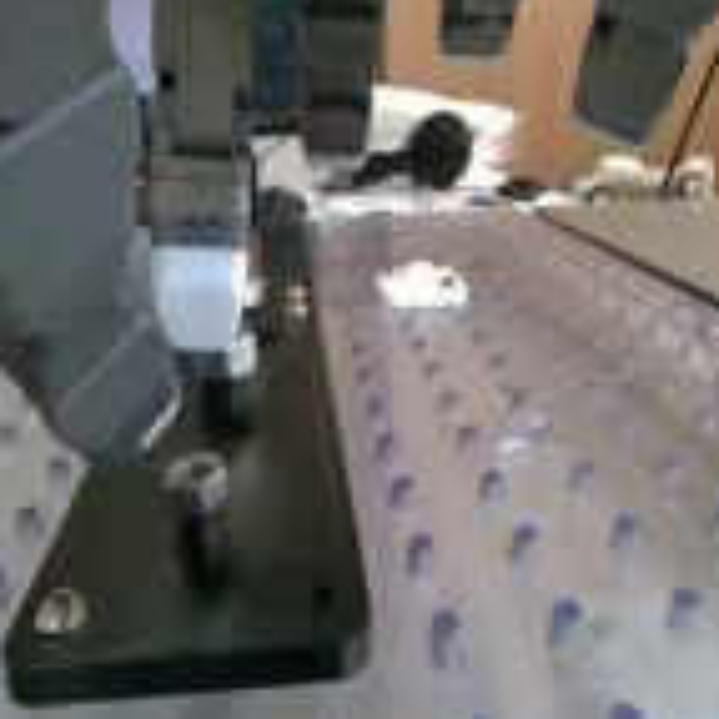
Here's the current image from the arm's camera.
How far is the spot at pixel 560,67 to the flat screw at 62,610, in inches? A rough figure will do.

Close to 116 inches.

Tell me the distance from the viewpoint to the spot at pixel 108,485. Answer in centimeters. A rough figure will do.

About 17 centimeters.

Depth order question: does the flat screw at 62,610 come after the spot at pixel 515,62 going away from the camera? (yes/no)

no

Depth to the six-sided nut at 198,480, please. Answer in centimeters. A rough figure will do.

14 centimeters from the camera.

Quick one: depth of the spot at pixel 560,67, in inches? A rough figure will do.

I'd estimate 110 inches.

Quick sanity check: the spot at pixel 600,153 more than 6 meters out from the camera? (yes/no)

no

